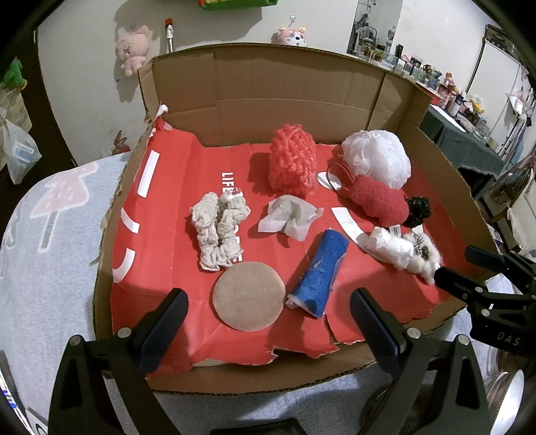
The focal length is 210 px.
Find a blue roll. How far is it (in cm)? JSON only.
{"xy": [320, 271], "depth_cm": 14.7}
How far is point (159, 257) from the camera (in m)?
0.14
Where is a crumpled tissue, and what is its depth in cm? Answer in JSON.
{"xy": [291, 218], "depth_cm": 17.3}
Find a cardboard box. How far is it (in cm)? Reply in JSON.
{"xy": [295, 87], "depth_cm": 19.6}
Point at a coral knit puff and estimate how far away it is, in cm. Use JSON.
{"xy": [293, 159], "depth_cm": 17.4}
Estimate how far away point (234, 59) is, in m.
0.16
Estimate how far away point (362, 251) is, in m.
0.18
